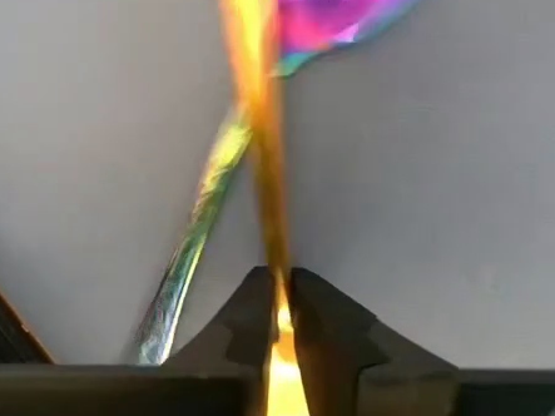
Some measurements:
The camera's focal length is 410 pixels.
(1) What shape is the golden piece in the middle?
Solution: Long and narrow
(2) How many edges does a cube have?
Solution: Twelve
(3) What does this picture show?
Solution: It shows a dark gripper at a shiny golden handle, with an iridescent utensil behind it on a grey surface.
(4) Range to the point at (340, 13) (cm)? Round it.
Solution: About 9 centimetres
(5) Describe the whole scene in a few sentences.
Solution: Shiny metallic utensils are seen close up against a plain grey surface. A gold-orange handle runs down the middle to dark gripper fingers at the bottom, while a second, rainbow-tinted piece slants behind it. A dark object with an orange-brown edge shows at the lower left.
